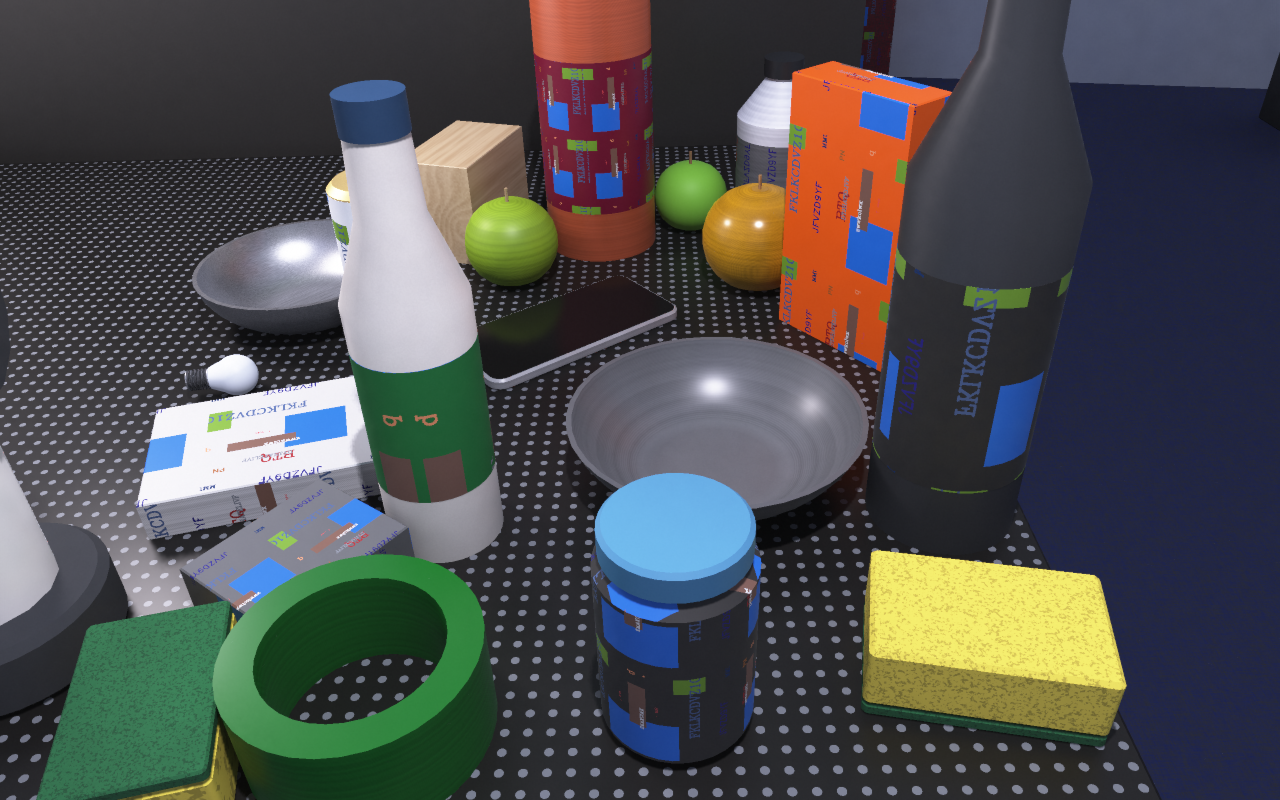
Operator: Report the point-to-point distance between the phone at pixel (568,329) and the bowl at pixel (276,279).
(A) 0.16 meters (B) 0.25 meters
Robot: (B)
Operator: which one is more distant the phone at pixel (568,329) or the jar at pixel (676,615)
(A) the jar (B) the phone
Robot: (B)
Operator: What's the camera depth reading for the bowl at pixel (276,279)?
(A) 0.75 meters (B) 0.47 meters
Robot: (A)
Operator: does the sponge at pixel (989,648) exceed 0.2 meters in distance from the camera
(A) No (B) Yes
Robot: (B)
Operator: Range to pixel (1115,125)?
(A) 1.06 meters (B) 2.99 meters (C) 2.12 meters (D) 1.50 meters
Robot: (B)
